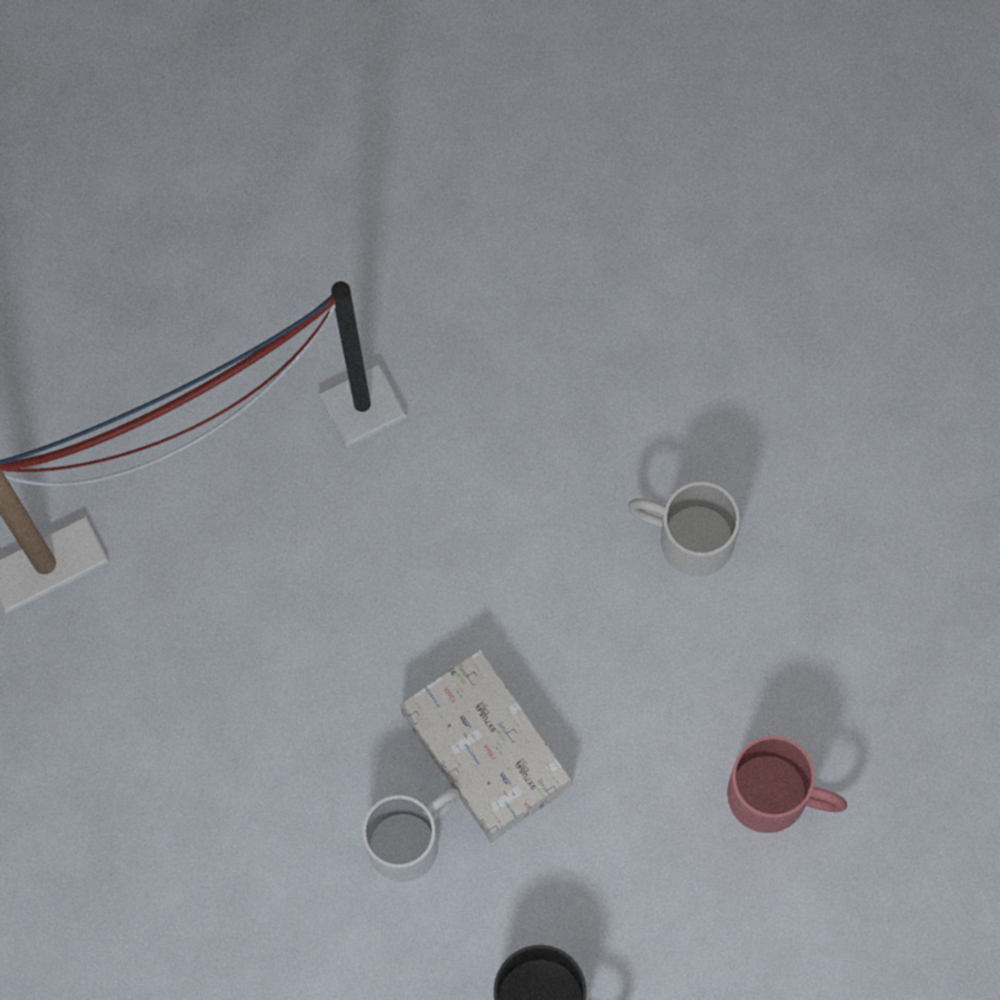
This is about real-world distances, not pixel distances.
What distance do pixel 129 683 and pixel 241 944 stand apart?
277 millimetres

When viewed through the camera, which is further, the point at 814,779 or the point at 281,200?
the point at 281,200

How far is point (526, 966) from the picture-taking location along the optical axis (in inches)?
142.36

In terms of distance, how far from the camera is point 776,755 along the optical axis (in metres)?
3.647

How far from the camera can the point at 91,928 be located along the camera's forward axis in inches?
143.03

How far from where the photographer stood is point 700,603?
12.129 ft

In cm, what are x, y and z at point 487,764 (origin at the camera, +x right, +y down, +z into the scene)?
(-1.2, 25.1, 360.6)

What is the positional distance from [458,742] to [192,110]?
2.325ft

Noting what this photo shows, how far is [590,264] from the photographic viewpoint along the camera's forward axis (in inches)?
148.62

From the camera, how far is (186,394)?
340.8 centimetres

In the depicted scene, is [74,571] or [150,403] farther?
[74,571]

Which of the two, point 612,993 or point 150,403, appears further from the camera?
point 612,993

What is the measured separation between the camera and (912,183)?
149.21 inches

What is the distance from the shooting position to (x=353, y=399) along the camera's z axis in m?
3.693

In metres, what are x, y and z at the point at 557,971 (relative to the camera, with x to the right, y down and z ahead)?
(0.055, 0.449, 3.615)

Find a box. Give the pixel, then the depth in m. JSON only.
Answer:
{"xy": [485, 746], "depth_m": 3.610}

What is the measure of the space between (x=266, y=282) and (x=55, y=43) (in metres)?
0.332

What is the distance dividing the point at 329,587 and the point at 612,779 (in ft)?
1.096
